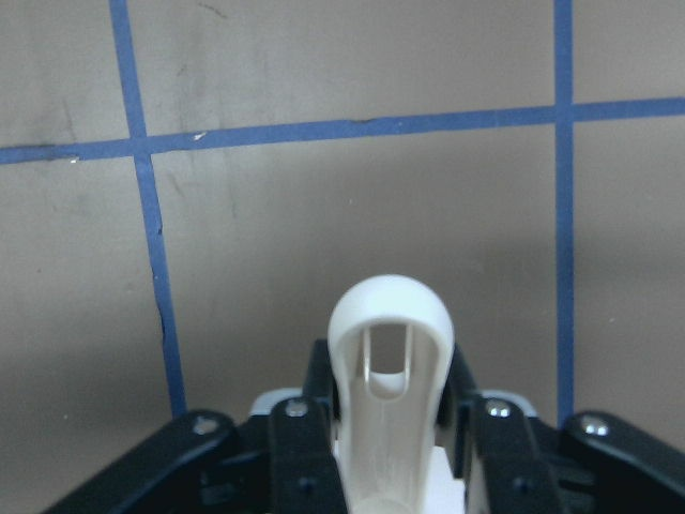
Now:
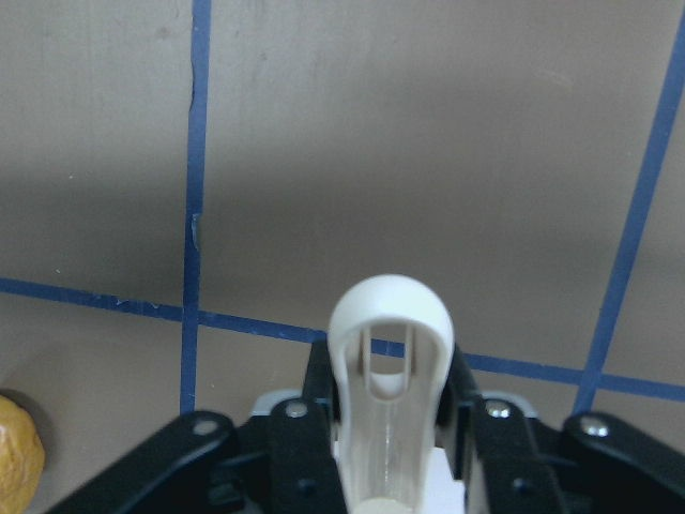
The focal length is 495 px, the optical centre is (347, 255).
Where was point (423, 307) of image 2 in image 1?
moved
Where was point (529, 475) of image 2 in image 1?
on the gripper
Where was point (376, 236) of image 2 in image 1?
hidden
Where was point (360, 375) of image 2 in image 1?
moved
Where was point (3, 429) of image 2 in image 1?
out of view
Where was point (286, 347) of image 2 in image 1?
out of view
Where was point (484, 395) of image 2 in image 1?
on the gripper
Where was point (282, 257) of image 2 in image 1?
hidden
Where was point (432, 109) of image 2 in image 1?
hidden
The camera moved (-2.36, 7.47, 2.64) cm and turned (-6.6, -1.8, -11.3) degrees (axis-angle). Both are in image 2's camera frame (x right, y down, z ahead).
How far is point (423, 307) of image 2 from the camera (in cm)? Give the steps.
In image 1: it moved, so can't triangulate
Depth by eye ≈ 13.0 cm
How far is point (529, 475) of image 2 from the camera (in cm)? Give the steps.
In image 1: it moves with the camera, so can't triangulate
Depth by eye ≈ 8.4 cm
